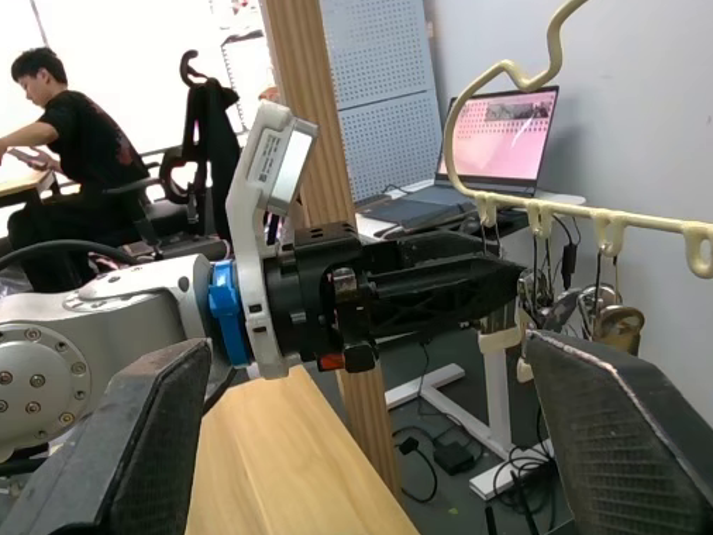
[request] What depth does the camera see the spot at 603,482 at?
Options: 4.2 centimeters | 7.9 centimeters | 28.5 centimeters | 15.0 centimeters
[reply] 7.9 centimeters
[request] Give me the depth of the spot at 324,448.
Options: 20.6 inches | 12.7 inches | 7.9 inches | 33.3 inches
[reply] 20.6 inches
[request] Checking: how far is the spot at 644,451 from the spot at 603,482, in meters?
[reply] 0.011 meters.
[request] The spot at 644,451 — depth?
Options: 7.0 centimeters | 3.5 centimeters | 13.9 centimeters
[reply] 7.0 centimeters
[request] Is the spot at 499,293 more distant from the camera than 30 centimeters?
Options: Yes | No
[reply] No
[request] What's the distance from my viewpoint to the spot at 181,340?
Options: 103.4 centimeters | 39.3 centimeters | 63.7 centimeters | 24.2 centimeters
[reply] 24.2 centimeters
